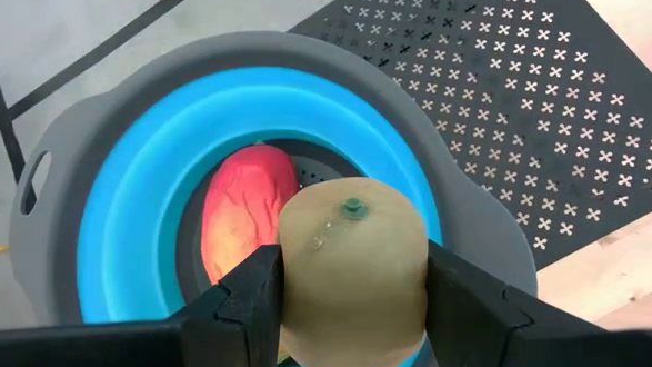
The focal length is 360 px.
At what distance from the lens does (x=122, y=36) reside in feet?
5.027

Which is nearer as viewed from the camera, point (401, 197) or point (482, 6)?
point (401, 197)

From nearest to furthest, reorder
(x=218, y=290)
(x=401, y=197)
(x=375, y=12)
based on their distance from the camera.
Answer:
(x=218, y=290) < (x=401, y=197) < (x=375, y=12)

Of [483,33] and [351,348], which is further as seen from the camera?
[483,33]

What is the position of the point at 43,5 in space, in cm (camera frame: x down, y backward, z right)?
(-83.6, -164.7, -132.3)

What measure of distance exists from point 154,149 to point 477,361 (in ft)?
0.617

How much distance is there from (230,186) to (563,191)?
186mm

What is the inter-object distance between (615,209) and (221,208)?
21.4 cm

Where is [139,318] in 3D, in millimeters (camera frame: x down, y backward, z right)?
(74, -192, -102)

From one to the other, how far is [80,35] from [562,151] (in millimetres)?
1952

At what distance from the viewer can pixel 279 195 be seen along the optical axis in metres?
0.187

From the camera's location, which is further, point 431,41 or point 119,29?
point 119,29

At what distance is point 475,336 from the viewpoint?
7.1cm

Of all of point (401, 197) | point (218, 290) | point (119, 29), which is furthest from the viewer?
point (119, 29)

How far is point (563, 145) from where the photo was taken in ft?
0.687

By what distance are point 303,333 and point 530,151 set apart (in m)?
0.182

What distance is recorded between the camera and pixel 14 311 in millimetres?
1258

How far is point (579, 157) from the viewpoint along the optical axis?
0.207 m

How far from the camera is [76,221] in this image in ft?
0.586

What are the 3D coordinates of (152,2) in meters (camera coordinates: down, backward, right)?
(-0.777, -1.528, -0.748)

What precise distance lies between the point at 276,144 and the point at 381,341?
15.6 cm

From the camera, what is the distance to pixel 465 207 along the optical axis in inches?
5.39

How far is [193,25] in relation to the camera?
147.6 centimetres
